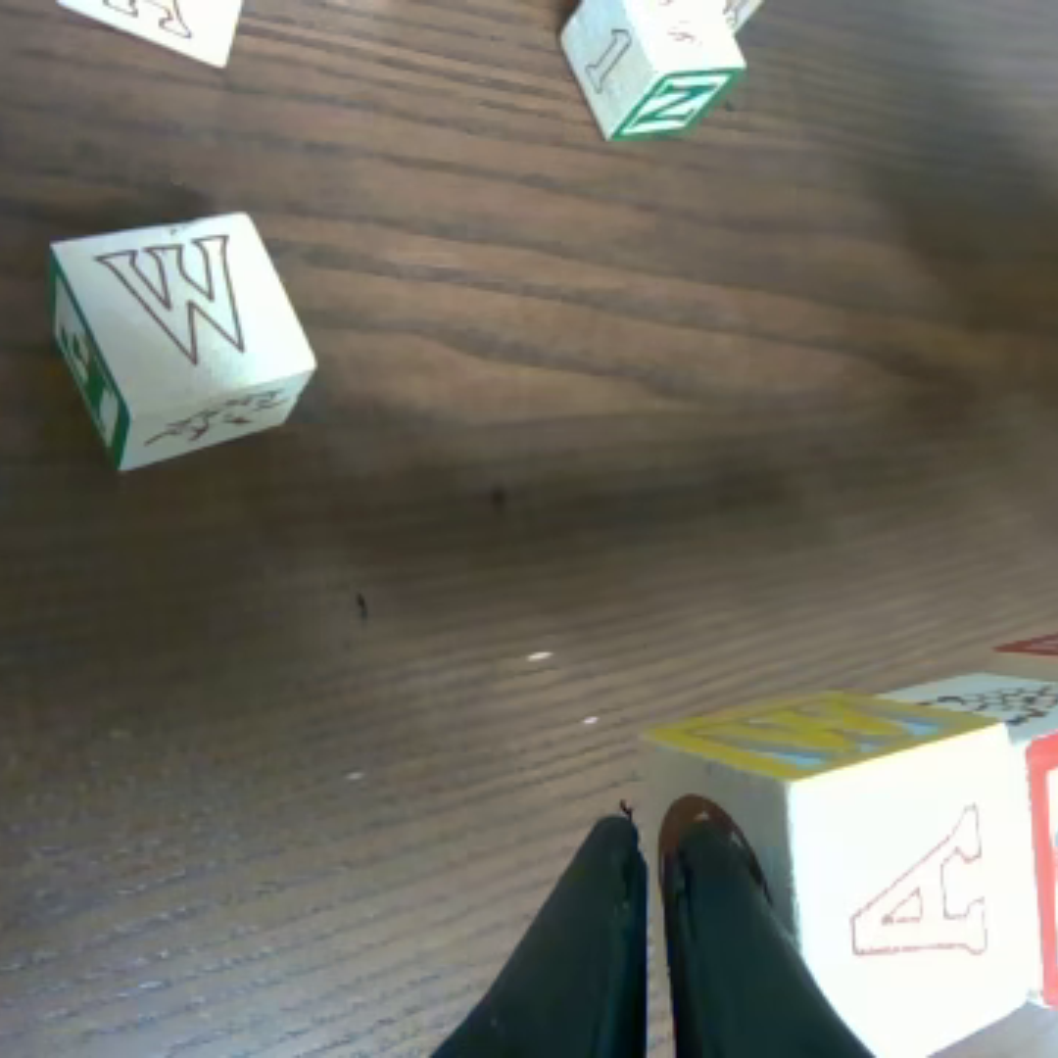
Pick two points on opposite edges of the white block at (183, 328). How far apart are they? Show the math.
True size ≈ 3.6 cm
Endpoints: (69, 364), (285, 298)
Size in pixels = √((285 - 69)² + (364 - 298)²) = 226 px
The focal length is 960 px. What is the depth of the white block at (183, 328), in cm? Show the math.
Depth = focal length · true size / size in pixels = 960 · 3.6 / 226 = 15.3 cm
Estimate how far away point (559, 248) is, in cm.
23.0
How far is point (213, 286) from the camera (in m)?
0.15
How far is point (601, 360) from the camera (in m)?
0.23
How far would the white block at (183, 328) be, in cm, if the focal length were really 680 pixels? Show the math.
Depth = focal length · true size / size in pixels = 680 · 3.6 / 226 = 10.8 cm
